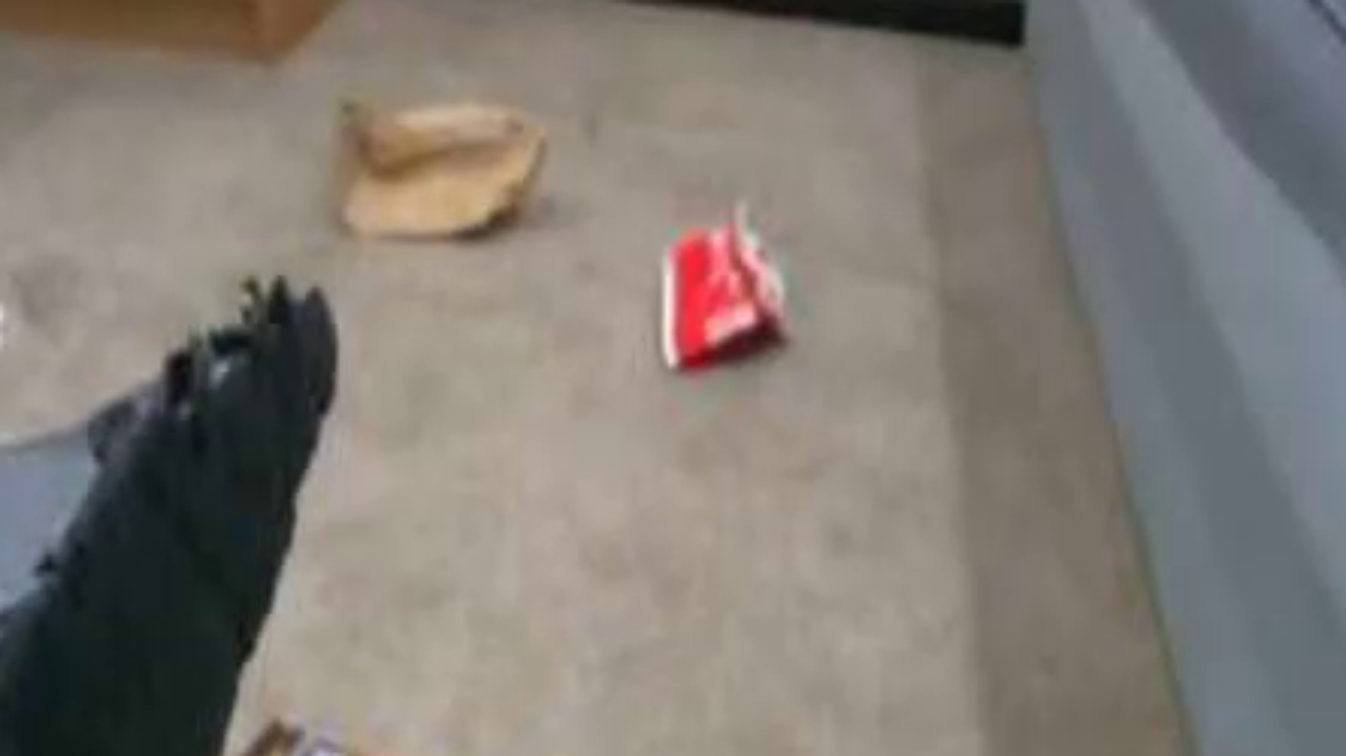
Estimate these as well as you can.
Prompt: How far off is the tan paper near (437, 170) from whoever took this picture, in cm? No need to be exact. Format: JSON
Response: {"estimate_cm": 126}

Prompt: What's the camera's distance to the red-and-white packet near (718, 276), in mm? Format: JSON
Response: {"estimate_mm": 1167}

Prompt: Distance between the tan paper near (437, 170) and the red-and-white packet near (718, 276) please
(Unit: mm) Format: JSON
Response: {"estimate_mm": 272}

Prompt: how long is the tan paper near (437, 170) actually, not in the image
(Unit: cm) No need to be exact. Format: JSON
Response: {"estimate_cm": 16}

